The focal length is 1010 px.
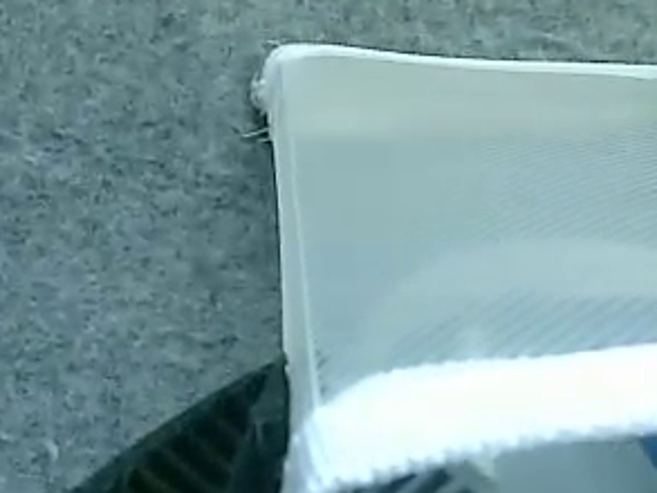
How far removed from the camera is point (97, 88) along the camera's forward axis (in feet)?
0.963

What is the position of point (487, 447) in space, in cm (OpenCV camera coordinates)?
(1.7, 2.1, 10.7)

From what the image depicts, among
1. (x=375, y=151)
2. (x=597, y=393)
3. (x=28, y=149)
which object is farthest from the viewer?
(x=28, y=149)

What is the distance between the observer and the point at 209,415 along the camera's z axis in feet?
0.406

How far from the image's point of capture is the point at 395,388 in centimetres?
11.3

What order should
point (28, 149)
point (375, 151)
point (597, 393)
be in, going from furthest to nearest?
point (28, 149) → point (375, 151) → point (597, 393)

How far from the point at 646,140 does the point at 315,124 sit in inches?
3.59

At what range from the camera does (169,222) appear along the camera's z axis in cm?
29.3

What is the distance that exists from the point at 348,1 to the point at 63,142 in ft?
0.304

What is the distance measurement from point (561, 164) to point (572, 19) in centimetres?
5.6

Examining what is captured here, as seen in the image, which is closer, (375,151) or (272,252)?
(375,151)

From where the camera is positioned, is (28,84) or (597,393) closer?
(597,393)

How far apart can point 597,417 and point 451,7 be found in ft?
0.685

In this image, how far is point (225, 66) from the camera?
295 millimetres

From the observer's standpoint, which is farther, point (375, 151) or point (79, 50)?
point (79, 50)

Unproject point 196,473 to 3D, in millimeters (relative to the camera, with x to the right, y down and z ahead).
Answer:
(-15, 25, 112)

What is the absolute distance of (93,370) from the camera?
292 millimetres

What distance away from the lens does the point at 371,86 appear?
28.6 cm

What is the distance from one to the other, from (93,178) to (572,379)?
0.686 feet

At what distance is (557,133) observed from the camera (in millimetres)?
278

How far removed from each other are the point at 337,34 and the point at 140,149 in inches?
2.62

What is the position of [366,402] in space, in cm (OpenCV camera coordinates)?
(0.4, 1.7, 11.2)

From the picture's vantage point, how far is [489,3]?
0.297 meters
